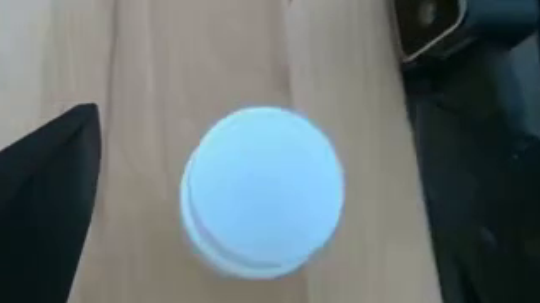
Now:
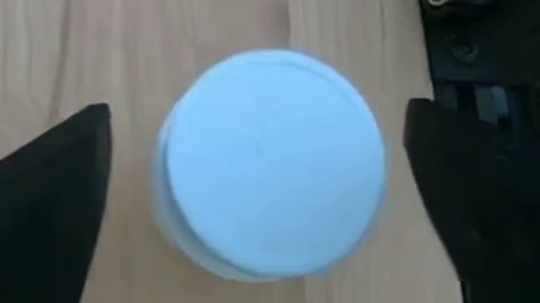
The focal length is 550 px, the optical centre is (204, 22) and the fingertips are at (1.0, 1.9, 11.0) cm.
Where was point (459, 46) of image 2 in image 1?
[433, 92]
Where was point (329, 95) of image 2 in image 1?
[301, 136]
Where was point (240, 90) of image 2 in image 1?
[237, 136]
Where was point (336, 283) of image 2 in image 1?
[331, 284]
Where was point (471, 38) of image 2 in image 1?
[439, 85]
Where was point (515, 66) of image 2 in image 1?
[472, 107]
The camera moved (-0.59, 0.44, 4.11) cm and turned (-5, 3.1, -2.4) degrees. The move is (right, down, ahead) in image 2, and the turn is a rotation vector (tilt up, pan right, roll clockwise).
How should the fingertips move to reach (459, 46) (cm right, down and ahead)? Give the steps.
In image 1: (433, 92)
Lens distortion: small
Without the rotation = (433, 92) rotated by (5, -3.1, 2.4) degrees = (395, 51)
Disparity in x = 395 - 459 = -64 px
Pixels from centre = 395 - 204 = 191 px
Depth = (focal length · move right - pixels from centre · move ahead) / disparity = (550 · (-0.59) - 191 · 4.11) / (-64) = (-324.5 - 785.01) / (-64) = -1109.51 / (-64) = 17.3 cm
Right of the camera = (x - centre x) · depth / focal length = (459 - 204) · 17.3 / 550 = 8.0 cm
Down from the camera = (y - centre y) · depth / focal length = (46 - 22) · 17.3 / 550 = 0.8 cm
Offset = (right, down, depth) - fingertips = (8.0, 0.8, 17.3) - (1.0, 1.9, 11.0) = (7.0, -1.1, 6.3) cm
Between the fingers? no
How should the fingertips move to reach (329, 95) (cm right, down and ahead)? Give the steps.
In image 1: (301, 136)
Lens distortion: small
Without the rotation = (301, 136) rotated by (5, -3.1, 2.4) degrees = (266, 89)
Disparity in x = 266 - 329 = -63 px
Pixels from centre = 266 - 204 = 62 px
Depth = (focal length · move right - pixels from centre · move ahead) / disparity = (550 · (-0.59) - 62 · 4.11) / (-63) = (-324.5 - 254.82) / (-63) = -579.32 / (-63) = 9.2 cm
Right of the camera = (x - centre x) · depth / focal length = (329 - 204) · 9.2 / 550 = 2.1 cm
Down from the camera = (y - centre y) · depth / focal length = (95 - 22) · 9.2 / 550 = 1.2 cm
Offset = (right, down, depth) - fingertips = (2.1, 1.2, 9.2) - (1.0, 1.9, 11.0) = (1.1, -0.7, -1.8) cm
Between the fingers? maybe
